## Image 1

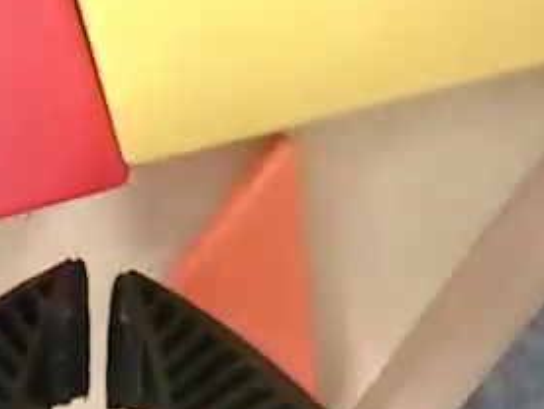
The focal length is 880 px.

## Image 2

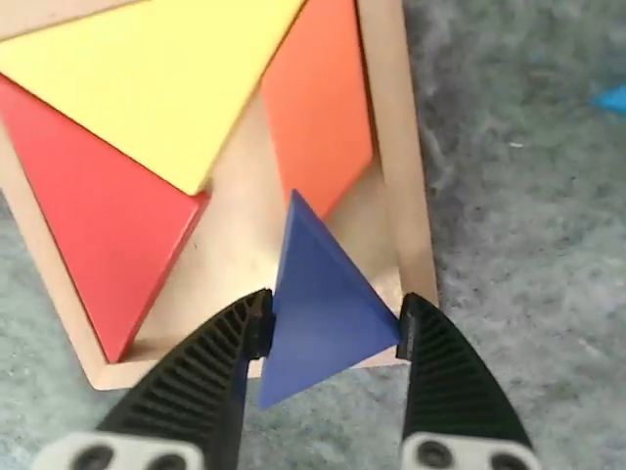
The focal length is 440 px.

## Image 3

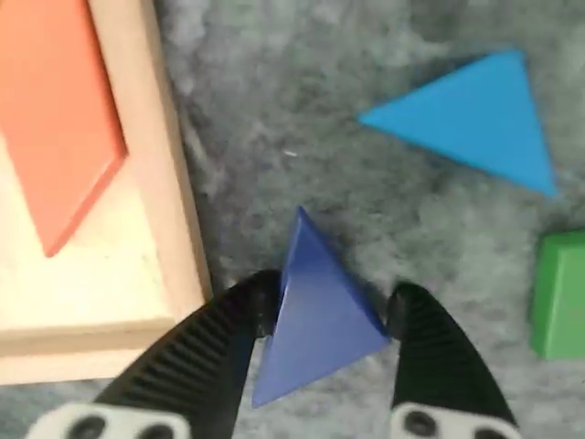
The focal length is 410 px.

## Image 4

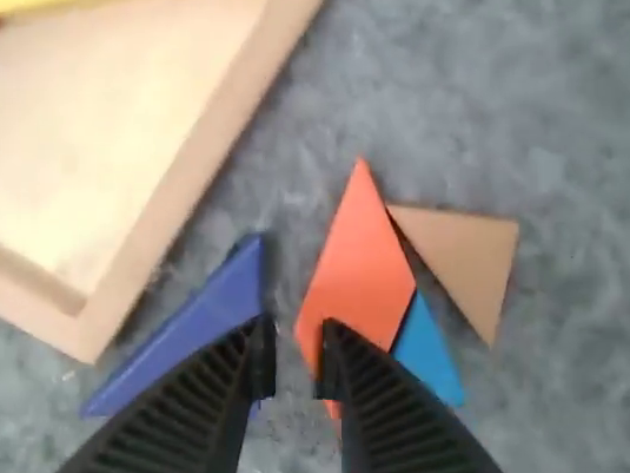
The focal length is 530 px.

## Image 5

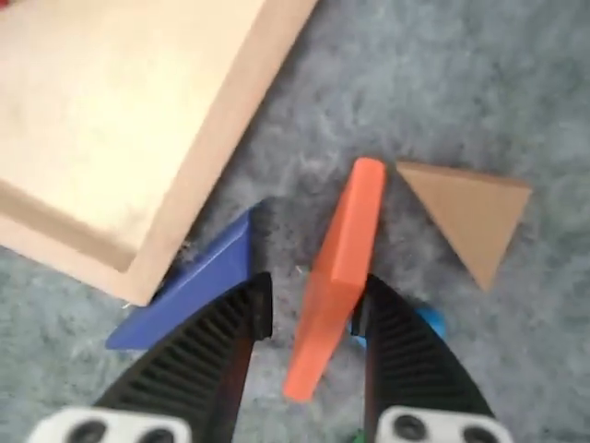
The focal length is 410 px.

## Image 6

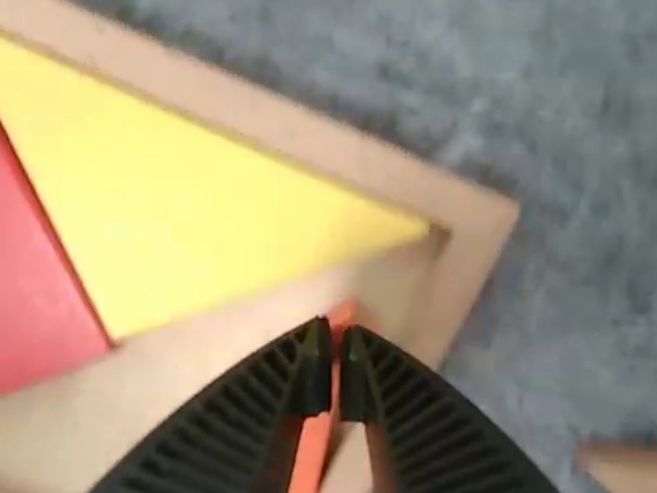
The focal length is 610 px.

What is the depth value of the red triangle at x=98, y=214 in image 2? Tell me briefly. Looks like 0.129 m.
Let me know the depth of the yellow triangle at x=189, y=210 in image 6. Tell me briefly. 0.121 m, roughly.
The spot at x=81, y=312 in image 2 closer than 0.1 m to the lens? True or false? false
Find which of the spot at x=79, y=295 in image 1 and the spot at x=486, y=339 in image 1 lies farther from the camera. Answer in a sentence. The spot at x=486, y=339 in image 1 is more distant.
